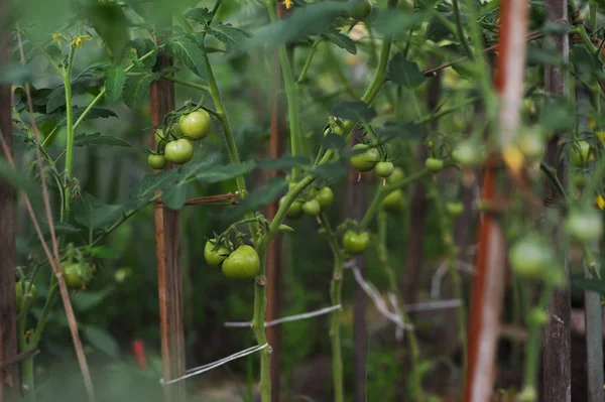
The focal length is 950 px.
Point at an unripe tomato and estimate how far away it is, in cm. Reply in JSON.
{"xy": [530, 258], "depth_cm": 94.9}
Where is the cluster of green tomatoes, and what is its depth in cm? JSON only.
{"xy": [69, 274], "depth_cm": 139.1}
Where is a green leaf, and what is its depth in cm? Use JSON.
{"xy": [223, 172], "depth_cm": 120.7}
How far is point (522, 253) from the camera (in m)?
0.954
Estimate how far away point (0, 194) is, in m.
1.281
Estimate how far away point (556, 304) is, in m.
1.359
